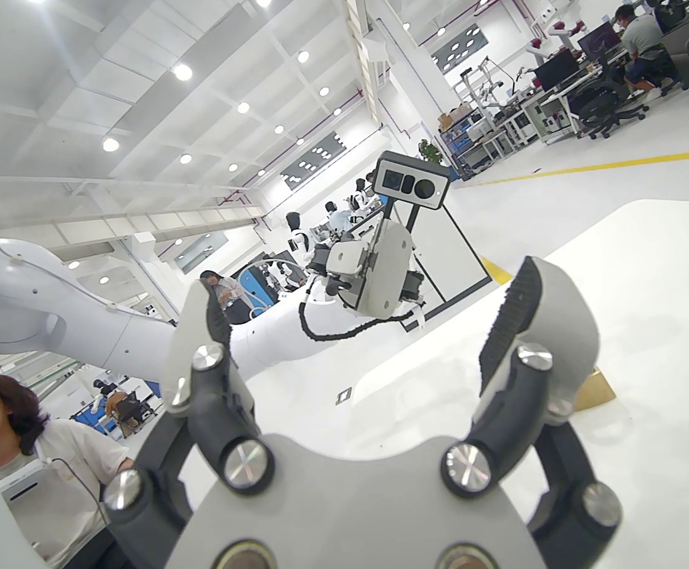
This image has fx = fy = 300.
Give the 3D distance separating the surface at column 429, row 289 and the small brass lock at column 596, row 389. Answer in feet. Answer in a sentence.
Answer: The distance is about 6.0ft.
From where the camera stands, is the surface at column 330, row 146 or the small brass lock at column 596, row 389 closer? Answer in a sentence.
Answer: The small brass lock at column 596, row 389 is nearer the lens.
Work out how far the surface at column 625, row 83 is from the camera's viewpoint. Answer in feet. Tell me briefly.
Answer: Approximately 9.8ft.
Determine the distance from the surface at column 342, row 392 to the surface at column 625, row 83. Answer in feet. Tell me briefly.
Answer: ~14.7ft
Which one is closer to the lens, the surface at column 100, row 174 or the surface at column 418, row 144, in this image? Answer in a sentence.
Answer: The surface at column 100, row 174 is nearer.
